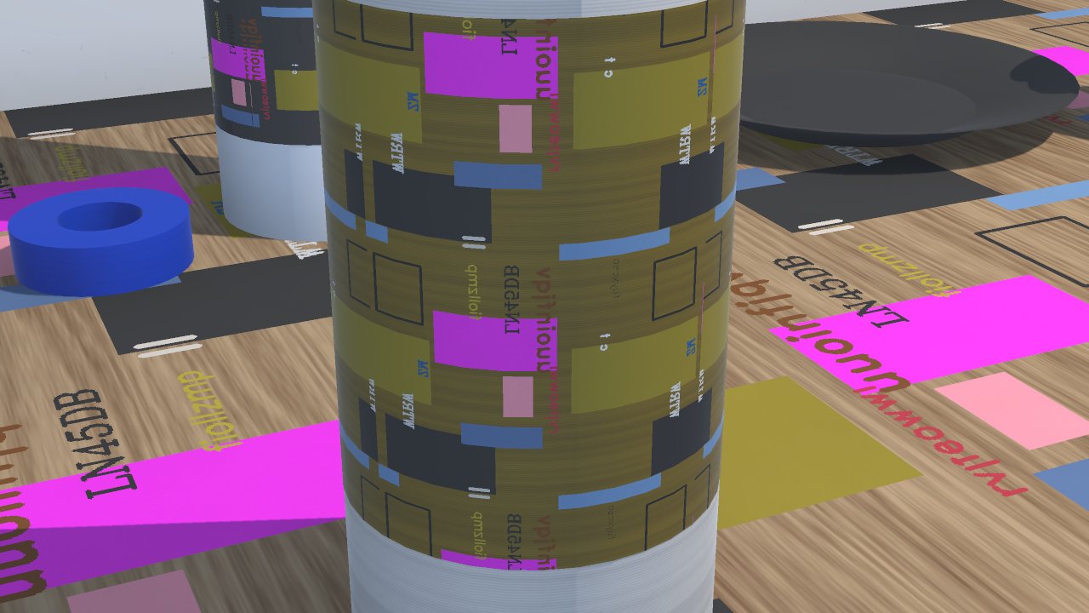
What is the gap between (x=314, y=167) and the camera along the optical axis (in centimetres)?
57.6

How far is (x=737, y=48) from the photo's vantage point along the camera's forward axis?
0.29m

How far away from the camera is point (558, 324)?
28.4cm

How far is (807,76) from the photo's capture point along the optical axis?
803 millimetres

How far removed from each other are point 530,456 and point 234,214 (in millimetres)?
337

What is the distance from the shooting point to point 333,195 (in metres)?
0.30

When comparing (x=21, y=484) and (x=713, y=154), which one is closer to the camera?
(x=713, y=154)

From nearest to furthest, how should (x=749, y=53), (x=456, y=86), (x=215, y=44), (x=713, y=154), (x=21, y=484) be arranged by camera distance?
(x=456, y=86) < (x=713, y=154) < (x=21, y=484) < (x=215, y=44) < (x=749, y=53)

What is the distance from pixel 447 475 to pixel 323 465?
133 mm

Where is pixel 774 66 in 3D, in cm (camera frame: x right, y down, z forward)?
(12.7, -13.2, 81.5)

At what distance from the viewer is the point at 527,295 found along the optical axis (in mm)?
281

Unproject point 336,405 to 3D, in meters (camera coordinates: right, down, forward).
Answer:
(-0.065, 0.031, 0.460)

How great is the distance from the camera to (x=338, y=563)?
14.95 inches

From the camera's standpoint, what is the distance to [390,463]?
309 mm

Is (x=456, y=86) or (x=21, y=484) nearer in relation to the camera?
(x=456, y=86)

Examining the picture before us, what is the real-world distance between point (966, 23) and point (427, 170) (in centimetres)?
73.7

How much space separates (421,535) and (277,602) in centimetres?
7.2

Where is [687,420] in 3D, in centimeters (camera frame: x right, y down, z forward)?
(3.0, 2.4, 30.9)

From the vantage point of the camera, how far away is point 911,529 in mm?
394

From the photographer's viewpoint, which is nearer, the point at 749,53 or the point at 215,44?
the point at 215,44

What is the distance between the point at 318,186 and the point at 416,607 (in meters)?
0.29

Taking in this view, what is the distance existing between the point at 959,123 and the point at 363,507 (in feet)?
1.59

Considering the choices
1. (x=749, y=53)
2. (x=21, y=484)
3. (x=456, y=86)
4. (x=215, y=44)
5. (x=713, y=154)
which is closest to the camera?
(x=456, y=86)
